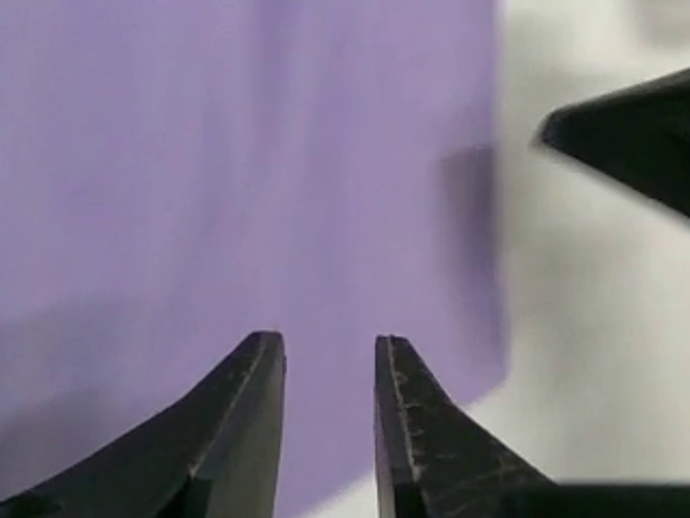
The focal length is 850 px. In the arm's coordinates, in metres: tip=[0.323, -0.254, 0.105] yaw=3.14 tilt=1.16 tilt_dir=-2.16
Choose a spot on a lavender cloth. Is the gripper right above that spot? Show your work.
Lavender cloth: pixel (87, 44)
Going straight down, the gripper lands at: (39, 323)
Gap right in the picture ≈ 0.013 m
Gap up in the picture ≈ 0.070 m
Picture right, in the arm's axes = (cos(yaw), sin(yaw)) = (cos(3.14), sin(3.14)) = (-1.000, 0.002)
Picture up, in the arm's axes = (-sin(yaw), cos(yaw)) = (-0.002, -1.000)
Move = gap right × picture right + gap up × picture up = 0.013 × (-1.000, 0.002) + 0.070 × (-0.002, -1.000) = (-0.013, -0.070) m
New position = tip + move = (0.323, -0.254) + (-0.013, -0.070) = (0.310, -0.324) m
Length of the move = √((-0.013)² + (-0.070)²) = 0.071 m
Lined up (within 0.02 m)? 0.071 ≥ 0.02, so no
